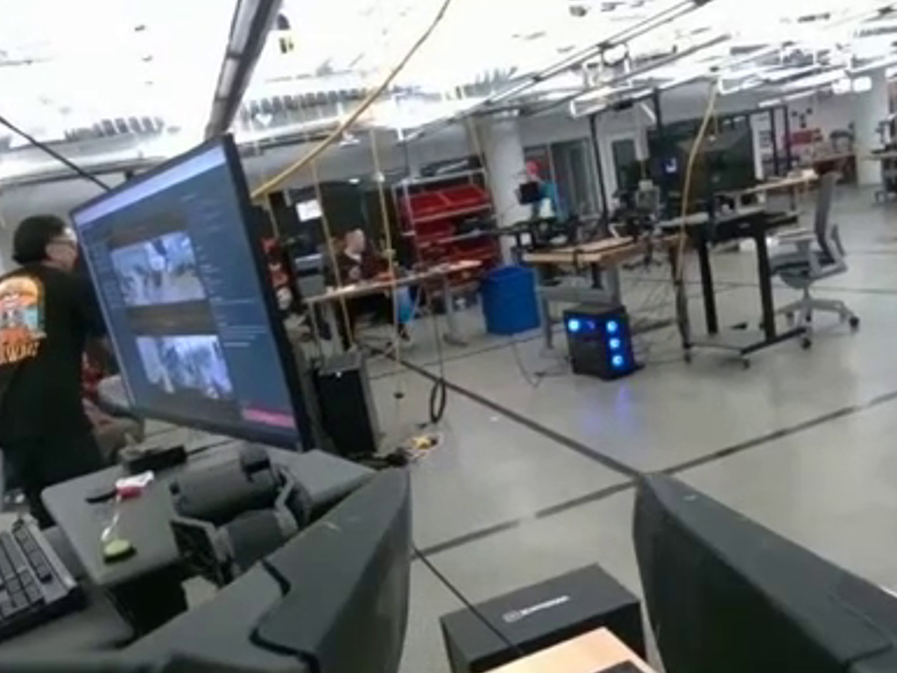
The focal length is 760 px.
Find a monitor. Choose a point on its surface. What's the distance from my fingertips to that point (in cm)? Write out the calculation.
Where the fingertips would meet: at (525, 502), depth ≈ 10.9 cm
Monitor: at (192, 301), depth ≈ 115.0 cm
Ahead = object depth - fingertip depth = 115.0 - 10.9 = 104.1 cm
Right of the fingertips ≈ -40.5 cm
Down from the fingertips ≈ -12.8 cm
Distance = sqrt(ahead^2 + right^2 + down^2) = sqrt(104.1^2 + (-40.5)^2 + (-12.8)^2) = 112.4 cm
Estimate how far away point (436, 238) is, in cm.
609.0
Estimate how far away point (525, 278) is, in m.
6.511
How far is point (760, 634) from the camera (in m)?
0.069
